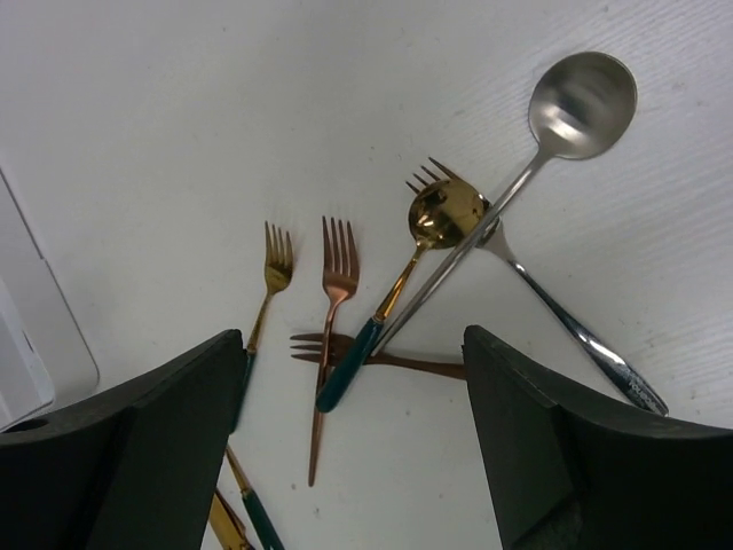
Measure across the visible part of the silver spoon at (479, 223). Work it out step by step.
Physical span ~ 19.9 cm
Opposite edges: (381, 335), (620, 62)
Span in the image = sqrt((620 - 381)**2 + (335 - 62)**2) = 363 px
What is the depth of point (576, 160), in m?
0.239
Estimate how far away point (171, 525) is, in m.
0.094
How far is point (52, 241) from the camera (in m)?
0.426
